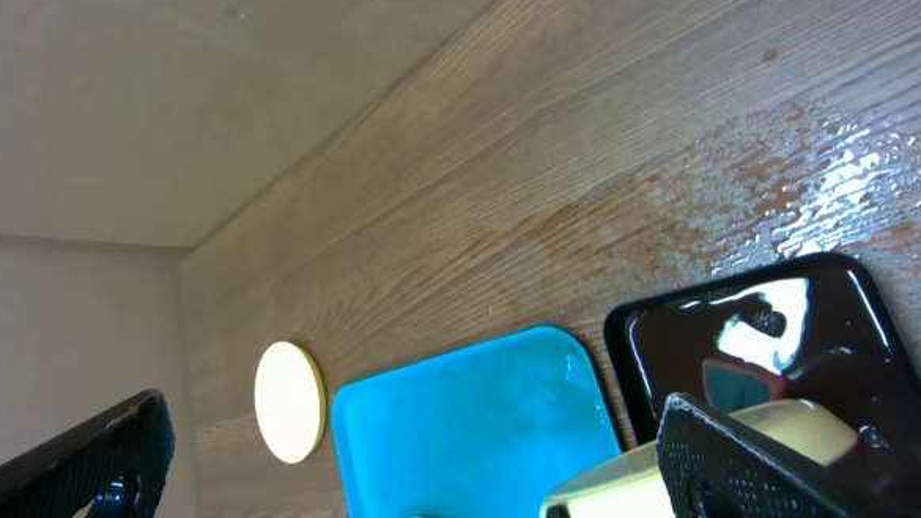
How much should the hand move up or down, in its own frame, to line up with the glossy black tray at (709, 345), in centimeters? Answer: The gripper should go 18.5 cm down.
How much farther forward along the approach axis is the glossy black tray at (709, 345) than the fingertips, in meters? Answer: Roughly 0.269 m ahead of the tips.
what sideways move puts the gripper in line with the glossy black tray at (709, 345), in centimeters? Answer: Probably 24.1 cm right.
